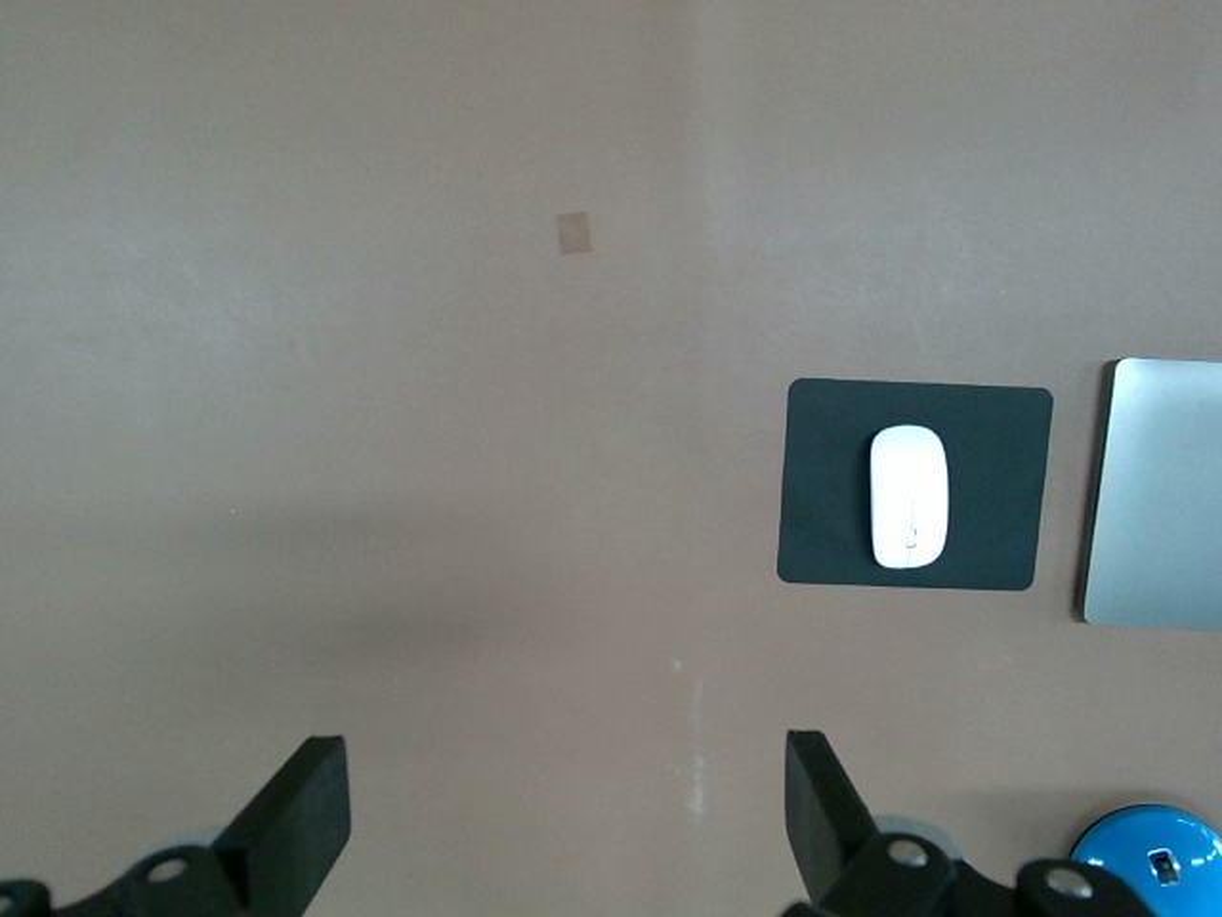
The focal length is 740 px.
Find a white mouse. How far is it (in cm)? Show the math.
Location: (909, 491)
Opposite edges: (909, 425), (909, 568)
Span in the image = 568 − 425 = 143 px
True span ≈ 11.0 cm
Distance from the camera = focal length × true span ÷ span in the image = 740 × 11.0 ÷ 143 = 56.9 cm
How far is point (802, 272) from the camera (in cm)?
56.0
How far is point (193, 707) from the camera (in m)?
0.61
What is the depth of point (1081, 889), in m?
0.09
